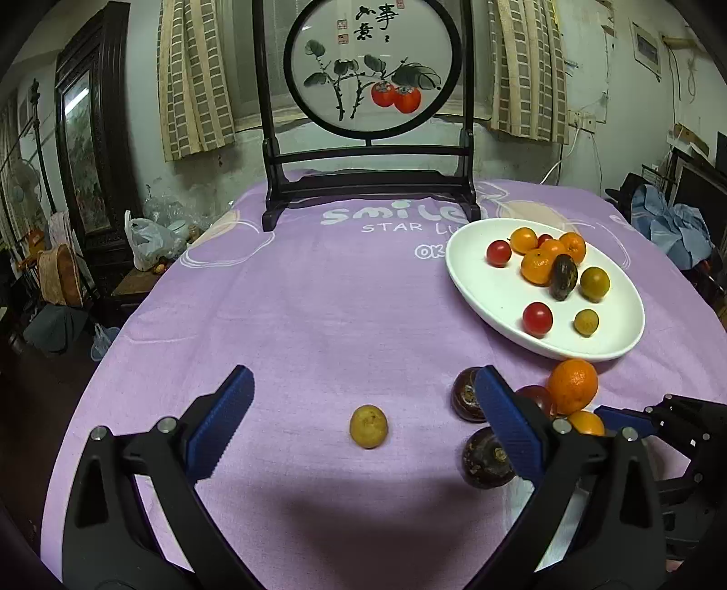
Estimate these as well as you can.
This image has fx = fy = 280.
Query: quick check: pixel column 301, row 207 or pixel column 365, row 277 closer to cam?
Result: pixel column 365, row 277
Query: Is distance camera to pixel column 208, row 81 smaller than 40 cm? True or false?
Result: False
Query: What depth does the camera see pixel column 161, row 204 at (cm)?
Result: 107.7
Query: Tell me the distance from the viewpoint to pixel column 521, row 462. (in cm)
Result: 6.3
